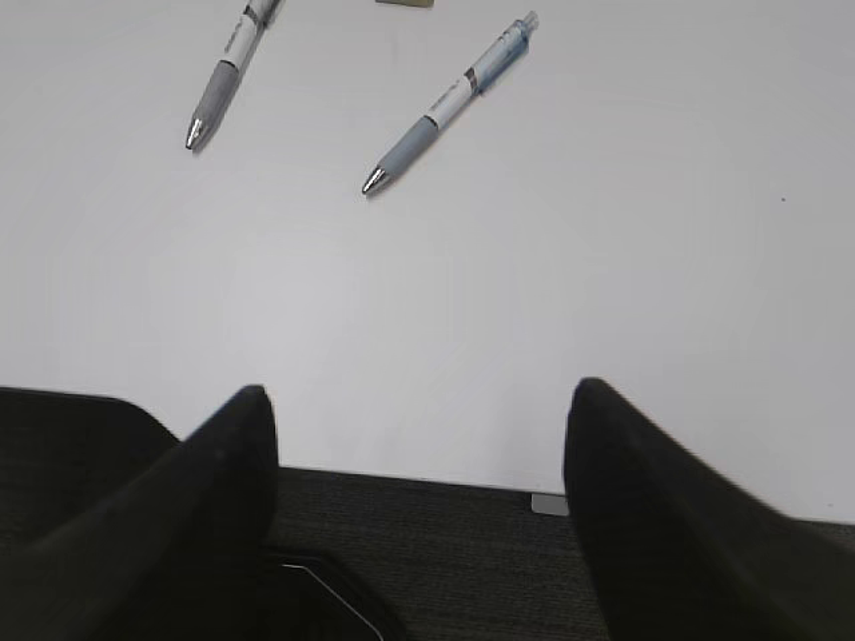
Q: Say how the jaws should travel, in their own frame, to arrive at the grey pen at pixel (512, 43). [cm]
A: 5.5 to the right, 5.0 up, 28.9 forward
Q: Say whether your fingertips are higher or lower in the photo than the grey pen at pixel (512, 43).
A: lower
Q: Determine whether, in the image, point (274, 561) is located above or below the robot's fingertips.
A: below
